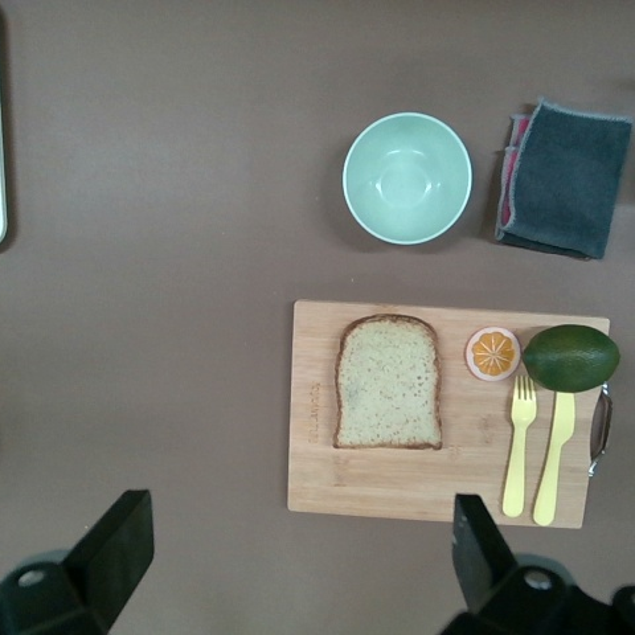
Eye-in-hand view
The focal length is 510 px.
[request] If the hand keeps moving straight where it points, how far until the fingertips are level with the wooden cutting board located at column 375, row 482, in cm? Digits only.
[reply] 38.4
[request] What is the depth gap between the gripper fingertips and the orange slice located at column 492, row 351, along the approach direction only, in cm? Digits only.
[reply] 36.7
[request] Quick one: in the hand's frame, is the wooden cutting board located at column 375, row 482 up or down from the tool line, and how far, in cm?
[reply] 16.6 down
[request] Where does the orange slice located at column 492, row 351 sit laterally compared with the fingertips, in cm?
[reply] 17.1 to the right
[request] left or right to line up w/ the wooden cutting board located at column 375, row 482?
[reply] right
